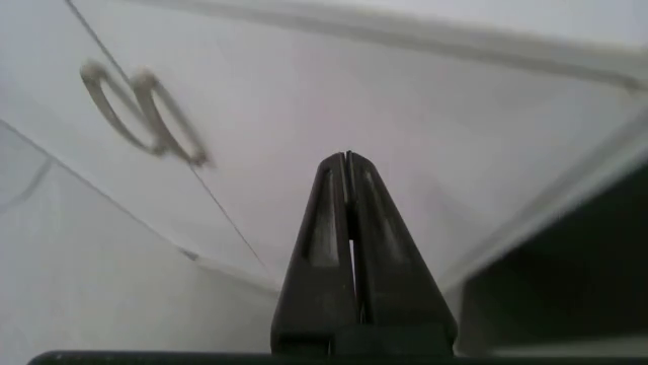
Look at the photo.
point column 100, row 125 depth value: 342 millimeters
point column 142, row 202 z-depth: 567 millimeters
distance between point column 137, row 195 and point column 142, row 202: 46 millimeters
